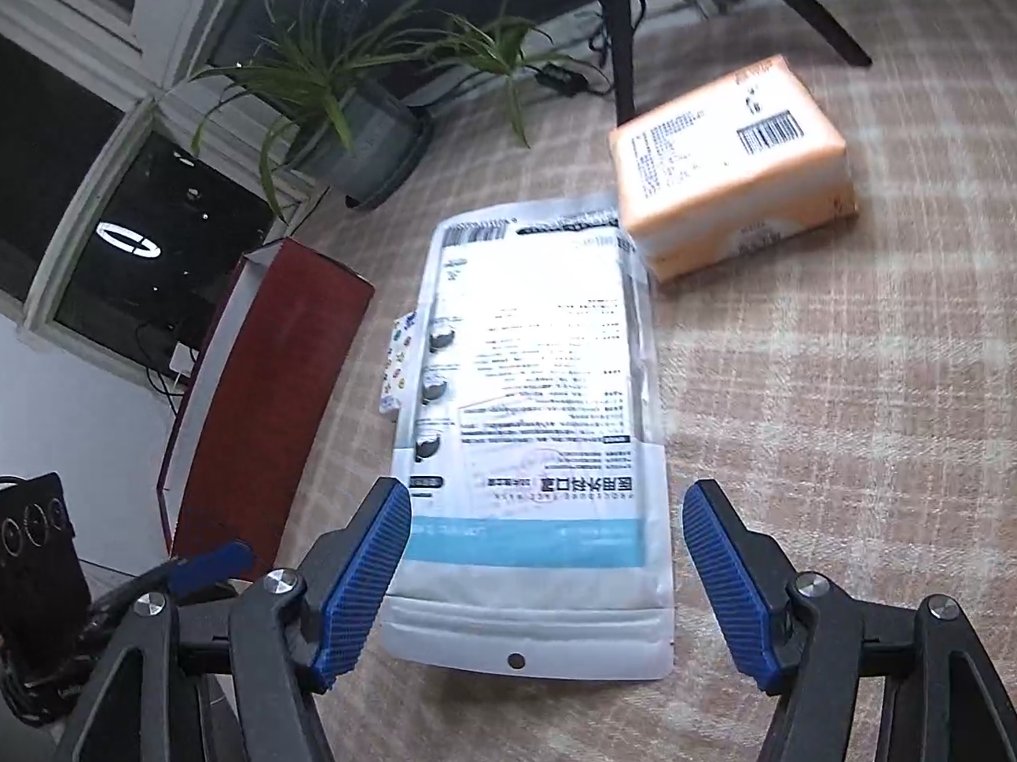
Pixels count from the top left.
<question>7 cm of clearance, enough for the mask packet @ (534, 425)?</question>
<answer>no</answer>
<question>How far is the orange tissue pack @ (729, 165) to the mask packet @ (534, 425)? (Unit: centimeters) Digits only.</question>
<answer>14.1</answer>
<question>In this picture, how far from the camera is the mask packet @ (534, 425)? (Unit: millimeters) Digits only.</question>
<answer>205</answer>
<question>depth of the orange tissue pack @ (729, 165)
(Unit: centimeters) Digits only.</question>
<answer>18.7</answer>
